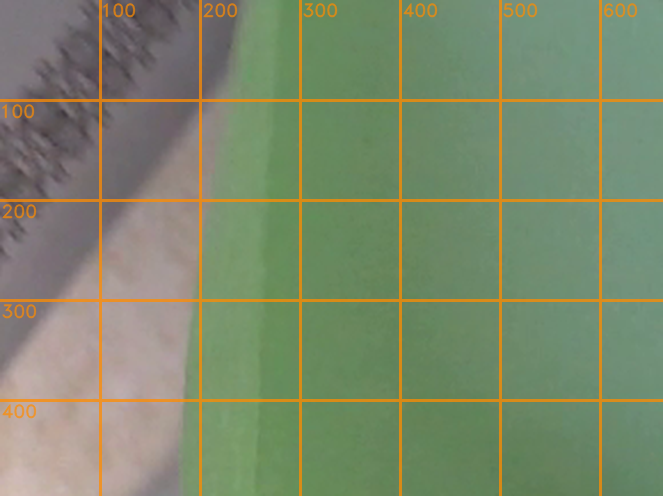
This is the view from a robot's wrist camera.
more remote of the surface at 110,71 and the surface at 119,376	The surface at 110,71
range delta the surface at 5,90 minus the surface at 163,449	192 mm
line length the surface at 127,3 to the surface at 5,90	120 mm
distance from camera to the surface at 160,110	761 mm
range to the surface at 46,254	739 mm
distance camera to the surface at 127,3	723 mm
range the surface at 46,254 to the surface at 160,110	156 mm
